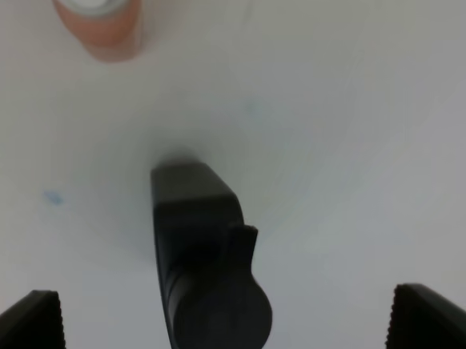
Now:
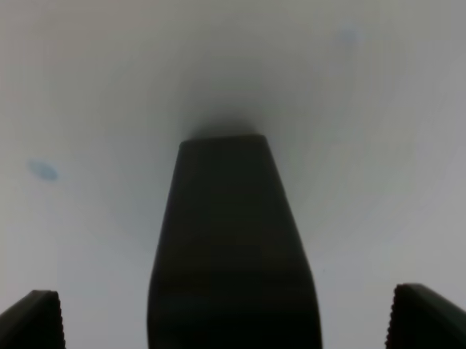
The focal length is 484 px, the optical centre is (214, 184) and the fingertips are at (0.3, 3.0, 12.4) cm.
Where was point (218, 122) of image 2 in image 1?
[174, 155]
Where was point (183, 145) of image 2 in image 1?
[152, 171]
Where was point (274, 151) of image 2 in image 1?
[215, 169]
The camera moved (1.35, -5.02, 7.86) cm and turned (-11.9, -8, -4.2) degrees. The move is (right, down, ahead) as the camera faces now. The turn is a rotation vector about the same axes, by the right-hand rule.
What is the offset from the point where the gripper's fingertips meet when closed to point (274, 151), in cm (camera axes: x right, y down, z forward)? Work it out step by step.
Match in image 1: (215, 169)
Lens distortion: small
With the camera's turn undone = (215, 169) rotated by (11.9, 8, 4.2) degrees = (289, 68)
Shift in y = 68 - 151 = -83 px
Pixels from centre = 68 - 184 = -116 px
Depth = (focal length · move down - pixels from centre · move ahead) / shift = (484 · (-5.02) - (-116) · 7.86) / (-83) = (-2429.68 - (-911.76)) / (-83) = -1517.92 / (-83) = 18.3 cm
Right of the camera = (x - centre x) · depth / focal length = (274 - 214) · 18.3 / 484 = 2.3 cm
Down from the camera = (y - centre y) · depth / focal length = (151 - 184) · 18.3 / 484 = -1.2 cm
Offset = (right, down, depth) - fingertips = (2.3, -1.2, 18.3) - (0.3, 3.0, 12.4) = (2.0, -4.2, 5.9) cm
Between the fingers? no
